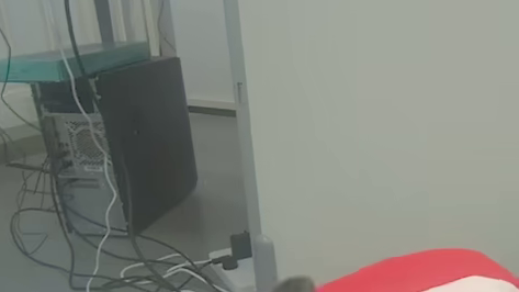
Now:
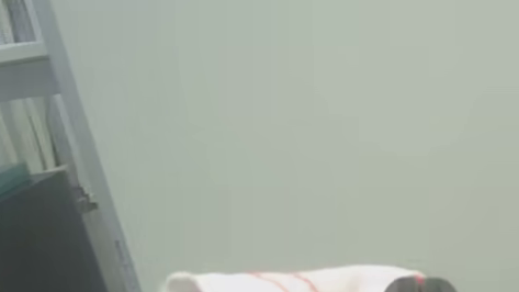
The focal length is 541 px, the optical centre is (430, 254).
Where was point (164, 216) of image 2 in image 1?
[284, 69]
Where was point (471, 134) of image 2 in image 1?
out of view
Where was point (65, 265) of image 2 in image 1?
[167, 140]
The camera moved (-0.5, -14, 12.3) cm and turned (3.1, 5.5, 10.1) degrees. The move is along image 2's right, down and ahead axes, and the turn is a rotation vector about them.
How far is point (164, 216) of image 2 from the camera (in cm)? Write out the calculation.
Same point in image 1: (284, 69)
Lens distortion: small
Without the rotation = (284, 69) rotated by (-3.1, -5.5, -10.1) degrees = (201, 129)
Shift in y = 129 - 216 = -87 px
Pixels from centre = 129 - 254 = -125 px
Depth = (focal length * move down - pixels from centre * move ahead) / shift = (541 * (-14) - (-125) * 12.3) / (-87) = (-7574 - (-1537.5)) / (-87) = -6036.5 / (-87) = 69.4 cm
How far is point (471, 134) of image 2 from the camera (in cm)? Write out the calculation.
Same point in image 1: out of view, so can't triangulate
Depth by eye ~ 58.0 cm
